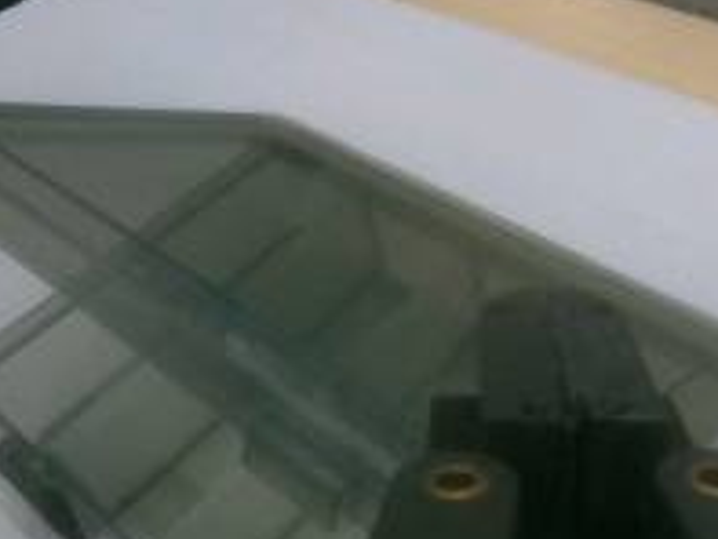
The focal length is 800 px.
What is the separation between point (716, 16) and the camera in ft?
5.12

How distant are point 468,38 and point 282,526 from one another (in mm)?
270

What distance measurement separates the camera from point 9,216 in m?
0.18

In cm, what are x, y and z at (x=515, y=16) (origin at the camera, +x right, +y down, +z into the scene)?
(9.1, -14.6, 45.4)

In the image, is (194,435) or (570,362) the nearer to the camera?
(570,362)

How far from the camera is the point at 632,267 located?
0.28 metres

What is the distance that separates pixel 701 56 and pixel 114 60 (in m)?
0.31

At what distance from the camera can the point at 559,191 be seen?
31.6cm

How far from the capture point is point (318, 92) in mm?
392

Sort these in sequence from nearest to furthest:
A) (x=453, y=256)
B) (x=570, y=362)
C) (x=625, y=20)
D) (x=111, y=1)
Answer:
(x=570, y=362) < (x=453, y=256) < (x=625, y=20) < (x=111, y=1)

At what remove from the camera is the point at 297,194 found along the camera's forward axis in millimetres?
254

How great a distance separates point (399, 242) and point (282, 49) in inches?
8.74

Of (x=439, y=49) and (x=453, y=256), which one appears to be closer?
(x=453, y=256)

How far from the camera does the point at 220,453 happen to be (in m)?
0.25

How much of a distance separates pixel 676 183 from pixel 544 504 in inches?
10.32

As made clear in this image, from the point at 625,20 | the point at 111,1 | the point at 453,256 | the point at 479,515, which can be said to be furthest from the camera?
the point at 111,1

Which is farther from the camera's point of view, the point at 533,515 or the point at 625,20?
the point at 625,20

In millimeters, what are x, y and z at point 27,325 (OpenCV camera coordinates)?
(-99, 18, 257)

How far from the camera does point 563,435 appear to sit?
7.5 cm

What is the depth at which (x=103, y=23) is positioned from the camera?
0.47 m

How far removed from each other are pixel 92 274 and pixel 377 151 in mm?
201

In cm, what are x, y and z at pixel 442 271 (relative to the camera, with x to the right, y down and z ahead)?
(2.5, 0.1, 22.8)

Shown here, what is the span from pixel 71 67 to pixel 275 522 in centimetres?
30.6
